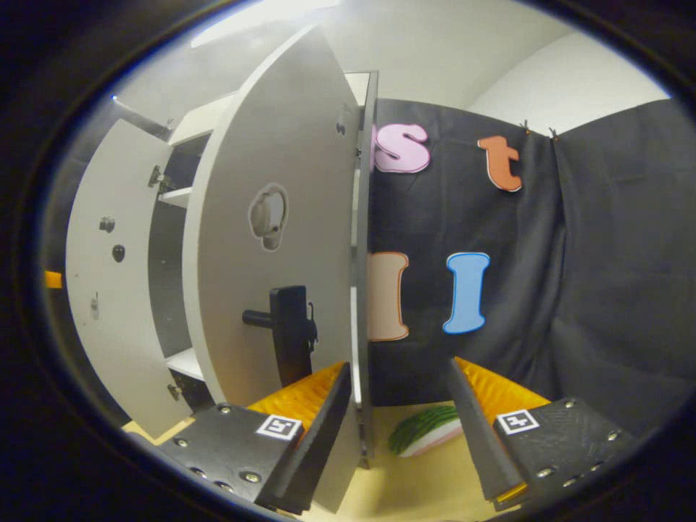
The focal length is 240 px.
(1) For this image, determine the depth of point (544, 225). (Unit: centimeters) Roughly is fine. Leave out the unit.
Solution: 63
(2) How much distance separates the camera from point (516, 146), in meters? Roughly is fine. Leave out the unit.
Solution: 0.66
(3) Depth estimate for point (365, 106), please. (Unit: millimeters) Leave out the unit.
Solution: 342
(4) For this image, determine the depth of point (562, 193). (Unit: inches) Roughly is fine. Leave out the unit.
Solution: 25
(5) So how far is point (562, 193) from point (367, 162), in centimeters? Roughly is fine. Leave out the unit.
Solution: 91
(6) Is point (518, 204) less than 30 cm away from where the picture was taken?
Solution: No.
